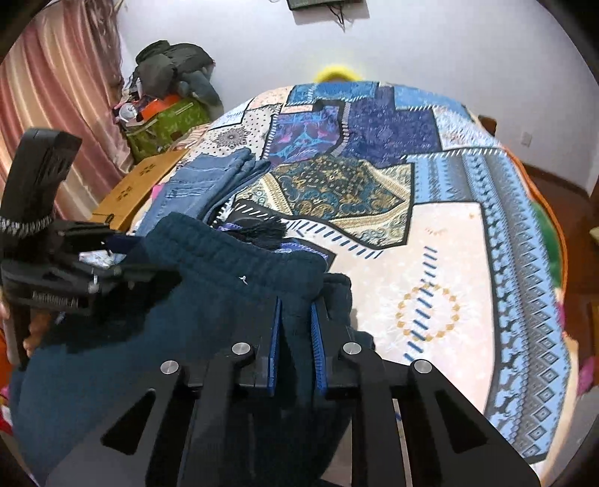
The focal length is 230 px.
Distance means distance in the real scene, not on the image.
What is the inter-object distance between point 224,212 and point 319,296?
22.0 cm

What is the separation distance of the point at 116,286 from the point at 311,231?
19.2cm

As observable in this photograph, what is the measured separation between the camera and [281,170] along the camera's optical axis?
325mm

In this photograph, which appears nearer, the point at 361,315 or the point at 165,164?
the point at 361,315

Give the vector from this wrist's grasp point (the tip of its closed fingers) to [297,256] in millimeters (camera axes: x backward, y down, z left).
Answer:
(-6, -32, -1)

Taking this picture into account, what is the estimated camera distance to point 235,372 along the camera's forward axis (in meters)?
0.06

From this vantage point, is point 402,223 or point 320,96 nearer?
point 402,223

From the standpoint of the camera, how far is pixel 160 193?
406 mm

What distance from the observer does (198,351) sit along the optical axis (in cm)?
11.9

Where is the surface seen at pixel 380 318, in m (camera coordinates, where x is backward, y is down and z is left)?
(-0.170, 0.056, -0.069)

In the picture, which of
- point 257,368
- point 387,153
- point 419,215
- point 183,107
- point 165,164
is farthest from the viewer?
point 183,107

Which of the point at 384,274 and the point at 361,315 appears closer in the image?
the point at 361,315

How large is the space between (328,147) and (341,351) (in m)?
0.40

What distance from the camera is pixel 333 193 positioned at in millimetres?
279

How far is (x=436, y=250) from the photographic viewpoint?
0.19 meters

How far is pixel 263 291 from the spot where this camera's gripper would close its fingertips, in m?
0.02

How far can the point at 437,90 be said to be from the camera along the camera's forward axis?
34.05 inches

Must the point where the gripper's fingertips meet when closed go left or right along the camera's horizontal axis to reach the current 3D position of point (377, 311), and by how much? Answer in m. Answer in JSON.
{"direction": "right", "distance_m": 0.068}

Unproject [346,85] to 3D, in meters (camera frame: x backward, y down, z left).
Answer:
(-0.536, -0.467, -0.154)

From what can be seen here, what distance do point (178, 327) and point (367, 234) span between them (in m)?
0.21

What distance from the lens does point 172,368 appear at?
0.06 metres

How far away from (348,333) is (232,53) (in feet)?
5.43

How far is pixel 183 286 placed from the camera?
14.8 centimetres

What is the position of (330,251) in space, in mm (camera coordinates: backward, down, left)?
(-234, 3, -37)

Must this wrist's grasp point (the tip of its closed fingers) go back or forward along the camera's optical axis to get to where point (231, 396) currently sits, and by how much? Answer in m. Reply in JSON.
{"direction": "back", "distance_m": 0.075}

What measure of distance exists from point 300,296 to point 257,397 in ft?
0.21

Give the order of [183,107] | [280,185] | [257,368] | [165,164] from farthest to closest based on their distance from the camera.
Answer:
[183,107], [165,164], [280,185], [257,368]
